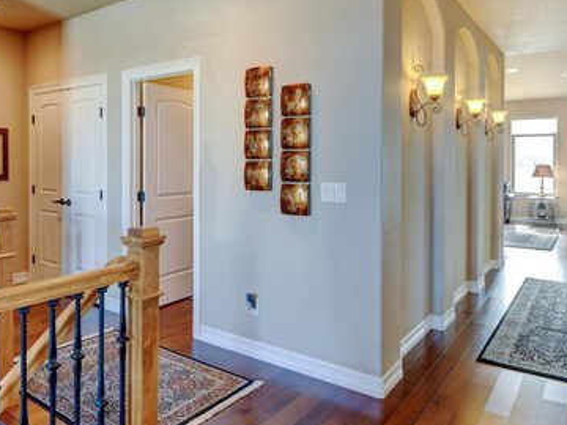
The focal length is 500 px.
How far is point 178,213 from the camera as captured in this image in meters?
4.71

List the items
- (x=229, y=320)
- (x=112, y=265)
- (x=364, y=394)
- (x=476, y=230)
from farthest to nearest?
1. (x=476, y=230)
2. (x=229, y=320)
3. (x=364, y=394)
4. (x=112, y=265)

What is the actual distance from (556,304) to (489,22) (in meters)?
2.79

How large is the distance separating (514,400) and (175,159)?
10.6 ft

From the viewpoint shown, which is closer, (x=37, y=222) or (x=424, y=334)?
(x=424, y=334)

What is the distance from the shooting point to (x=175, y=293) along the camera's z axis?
15.6 ft

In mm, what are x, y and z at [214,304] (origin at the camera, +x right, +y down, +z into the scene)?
(-527, 691, 3733)

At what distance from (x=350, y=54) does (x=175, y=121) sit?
2.16 meters

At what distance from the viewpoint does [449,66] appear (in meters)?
4.15

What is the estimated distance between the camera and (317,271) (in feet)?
10.6

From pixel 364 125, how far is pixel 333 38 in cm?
57

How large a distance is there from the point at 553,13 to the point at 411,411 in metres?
4.05

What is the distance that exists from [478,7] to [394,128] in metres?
2.26

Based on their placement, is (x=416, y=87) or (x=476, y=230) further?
(x=476, y=230)

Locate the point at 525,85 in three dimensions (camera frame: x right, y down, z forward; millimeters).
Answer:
(4603, -2457, 10053)

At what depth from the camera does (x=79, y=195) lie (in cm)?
464

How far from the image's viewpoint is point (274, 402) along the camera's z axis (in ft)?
9.44

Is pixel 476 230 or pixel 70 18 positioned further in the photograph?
pixel 476 230

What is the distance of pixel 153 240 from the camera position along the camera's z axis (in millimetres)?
1929

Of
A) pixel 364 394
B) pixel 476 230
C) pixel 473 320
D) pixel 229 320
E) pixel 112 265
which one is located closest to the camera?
pixel 112 265

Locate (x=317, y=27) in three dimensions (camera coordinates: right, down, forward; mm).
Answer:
(200, -1152, 3095)

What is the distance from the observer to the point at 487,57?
5.59 meters

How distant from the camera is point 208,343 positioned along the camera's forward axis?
147 inches
